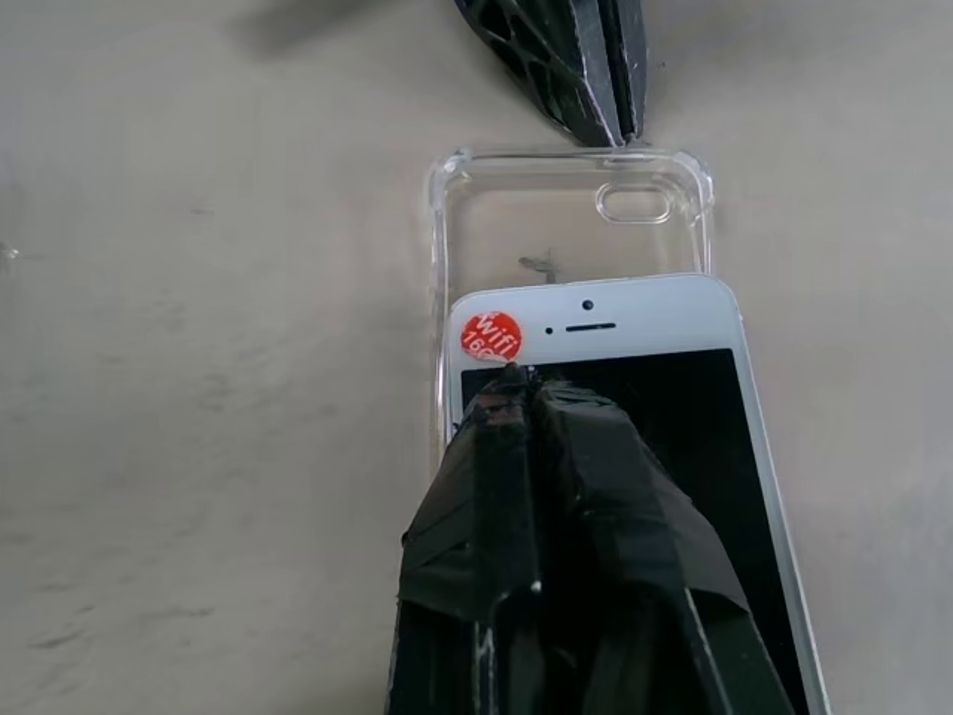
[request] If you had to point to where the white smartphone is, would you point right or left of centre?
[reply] right
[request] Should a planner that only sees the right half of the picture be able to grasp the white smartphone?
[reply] yes
